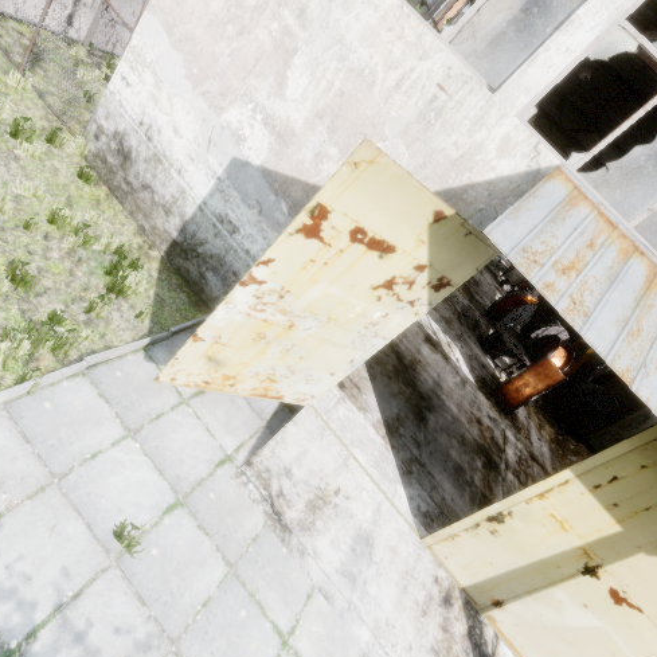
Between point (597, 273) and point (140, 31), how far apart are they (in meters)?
7.57

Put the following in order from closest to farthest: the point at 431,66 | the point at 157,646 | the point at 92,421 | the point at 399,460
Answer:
the point at 157,646
the point at 92,421
the point at 431,66
the point at 399,460

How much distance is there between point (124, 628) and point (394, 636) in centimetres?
372

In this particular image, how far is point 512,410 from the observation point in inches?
546

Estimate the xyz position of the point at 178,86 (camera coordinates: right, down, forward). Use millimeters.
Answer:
(-2467, -3956, 6704)

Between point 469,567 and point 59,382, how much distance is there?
651 cm

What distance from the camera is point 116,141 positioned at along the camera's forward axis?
7446 millimetres

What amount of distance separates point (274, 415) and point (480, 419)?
24.3ft

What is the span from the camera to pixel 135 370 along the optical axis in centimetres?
580

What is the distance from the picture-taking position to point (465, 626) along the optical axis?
6.86m

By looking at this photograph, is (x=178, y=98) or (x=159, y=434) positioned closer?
(x=159, y=434)

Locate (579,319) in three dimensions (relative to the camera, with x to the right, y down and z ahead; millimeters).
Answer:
(2317, -101, 4142)

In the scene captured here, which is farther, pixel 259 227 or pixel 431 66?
pixel 259 227

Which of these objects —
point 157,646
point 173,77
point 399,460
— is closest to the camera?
point 157,646

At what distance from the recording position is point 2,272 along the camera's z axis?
5254 mm

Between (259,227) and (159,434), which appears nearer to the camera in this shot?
(159,434)

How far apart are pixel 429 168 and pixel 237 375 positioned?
3.78 m

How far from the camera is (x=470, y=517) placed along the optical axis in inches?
267

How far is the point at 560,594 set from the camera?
6.56m

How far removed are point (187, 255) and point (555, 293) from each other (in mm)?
5819

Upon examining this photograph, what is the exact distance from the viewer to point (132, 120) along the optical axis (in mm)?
7197

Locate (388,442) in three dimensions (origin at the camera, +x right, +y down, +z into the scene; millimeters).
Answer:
(1122, 2153, 8392)

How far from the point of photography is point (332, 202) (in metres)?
4.03
